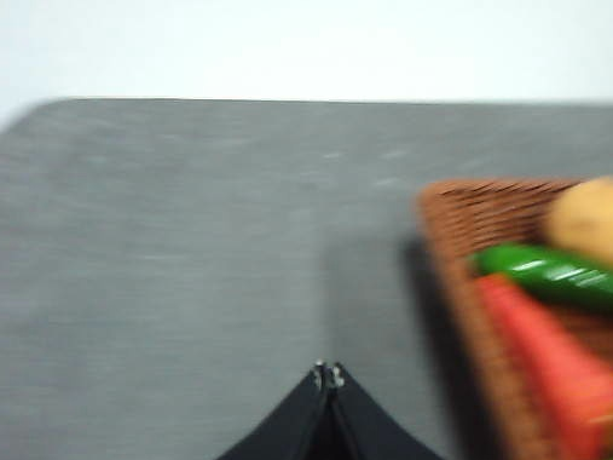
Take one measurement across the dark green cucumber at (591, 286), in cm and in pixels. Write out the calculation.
Physical size ≈ 2.8 cm
Endpoints: (585, 309), (599, 264)
Size in pixels = √((599 - 585)² + (309 - 264)²) = 47 px
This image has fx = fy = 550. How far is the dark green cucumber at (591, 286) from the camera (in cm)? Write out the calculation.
Depth = focal length · physical size / size in pixels = 550 · 2.8 / 47 = 32.8 cm
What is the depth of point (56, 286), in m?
0.359
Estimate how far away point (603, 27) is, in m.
0.710
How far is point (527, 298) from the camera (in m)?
0.342
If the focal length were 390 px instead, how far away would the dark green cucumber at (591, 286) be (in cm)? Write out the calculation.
Depth = focal length · physical size / size in pixels = 390 · 2.8 / 47 = 23.2 cm
